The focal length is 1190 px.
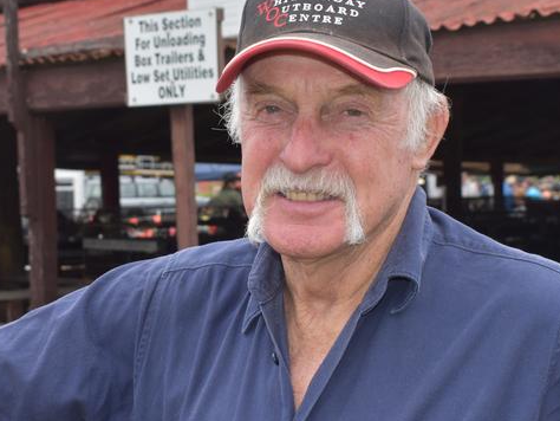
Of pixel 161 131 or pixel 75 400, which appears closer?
pixel 75 400

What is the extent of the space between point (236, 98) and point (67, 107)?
21.0 feet

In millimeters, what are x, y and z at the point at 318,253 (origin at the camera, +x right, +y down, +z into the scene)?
(57, 65, 1798)

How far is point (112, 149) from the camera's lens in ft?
57.5

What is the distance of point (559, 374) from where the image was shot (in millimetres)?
1602

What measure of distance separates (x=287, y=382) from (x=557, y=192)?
37.4m

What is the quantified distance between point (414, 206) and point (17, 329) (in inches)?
26.2

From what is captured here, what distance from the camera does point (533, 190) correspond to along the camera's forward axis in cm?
3516

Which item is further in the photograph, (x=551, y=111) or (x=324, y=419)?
(x=551, y=111)

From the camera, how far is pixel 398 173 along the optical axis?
1862 mm

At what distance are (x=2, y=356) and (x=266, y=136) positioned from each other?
550mm

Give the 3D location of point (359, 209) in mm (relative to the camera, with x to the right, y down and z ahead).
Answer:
(120, -1, 1820)

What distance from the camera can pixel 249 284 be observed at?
1.83 metres

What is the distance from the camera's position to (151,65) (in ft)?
20.6

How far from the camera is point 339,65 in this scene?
5.75 ft

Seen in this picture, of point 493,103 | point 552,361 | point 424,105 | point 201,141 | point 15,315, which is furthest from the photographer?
point 201,141

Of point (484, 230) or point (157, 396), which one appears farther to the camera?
point (484, 230)

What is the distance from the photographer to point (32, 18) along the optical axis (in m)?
11.0

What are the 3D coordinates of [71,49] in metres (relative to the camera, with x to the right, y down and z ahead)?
(-1.33, -1.03, 7.53)

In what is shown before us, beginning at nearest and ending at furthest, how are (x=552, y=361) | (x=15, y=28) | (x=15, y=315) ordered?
(x=552, y=361)
(x=15, y=28)
(x=15, y=315)

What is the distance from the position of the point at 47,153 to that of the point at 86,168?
16.4 metres

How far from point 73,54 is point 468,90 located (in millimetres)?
4829

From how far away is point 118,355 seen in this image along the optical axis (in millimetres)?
1890
